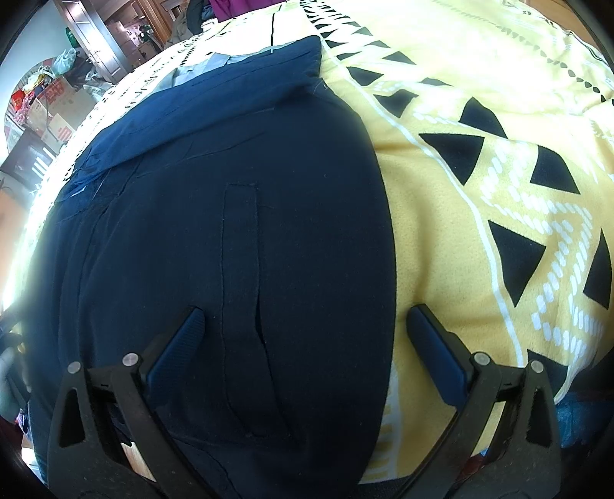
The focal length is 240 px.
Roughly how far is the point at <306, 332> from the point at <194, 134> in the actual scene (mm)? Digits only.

191

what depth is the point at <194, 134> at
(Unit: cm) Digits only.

18.0

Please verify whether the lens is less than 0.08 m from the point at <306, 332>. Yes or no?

No

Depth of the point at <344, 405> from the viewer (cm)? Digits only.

8.3

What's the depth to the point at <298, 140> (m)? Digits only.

0.143

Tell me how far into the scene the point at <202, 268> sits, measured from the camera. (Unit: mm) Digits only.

123

